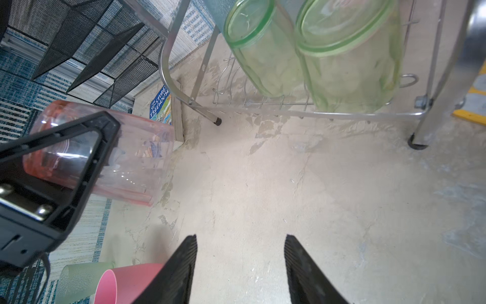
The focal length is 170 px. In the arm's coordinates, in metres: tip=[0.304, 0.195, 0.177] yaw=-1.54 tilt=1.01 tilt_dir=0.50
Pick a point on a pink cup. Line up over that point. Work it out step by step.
Pink cup: pixel (123, 282)
Where the gripper would land: (313, 234)
Offset right in the image ≈ -0.273 m
Offset up in the image ≈ -0.067 m
Image right, in the arm's axes = (cos(yaw), sin(yaw)) = (cos(-1.54), sin(-1.54)) = (0.031, -1.000)
Image up, in the arm's axes = (-sin(yaw), cos(yaw)) = (1.000, 0.031)
Move = offset right * image right + offset up * image up = -0.273 * (0.031, -1.000) + (-0.067) * (1.000, 0.031) = (-0.075, 0.271) m
Goal = tip + move = (0.304, 0.195) + (-0.075, 0.271) = (0.229, 0.466) m
Length of the move = sqrt((-0.075)^2 + 0.271^2) = 0.281 m
Lined up already (within 0.02 m)? 0.281 >= 0.02, so no
